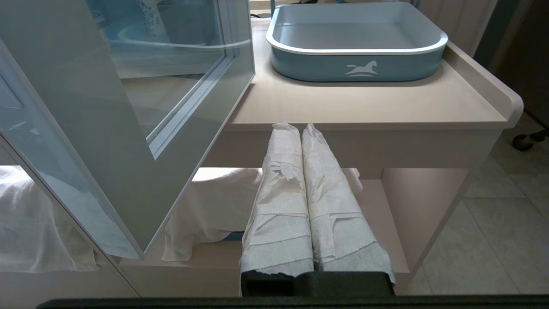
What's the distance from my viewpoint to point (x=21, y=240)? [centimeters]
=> It's 81.2 cm away.
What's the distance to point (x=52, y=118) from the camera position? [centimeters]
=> The camera is 15.6 cm from point (x=52, y=118).
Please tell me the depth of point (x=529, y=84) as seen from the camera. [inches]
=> 74.6 in from the camera.
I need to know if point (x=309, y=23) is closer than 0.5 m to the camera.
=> No.
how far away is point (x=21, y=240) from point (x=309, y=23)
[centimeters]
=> Approximately 103.3 cm.
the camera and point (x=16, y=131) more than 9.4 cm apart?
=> Yes.
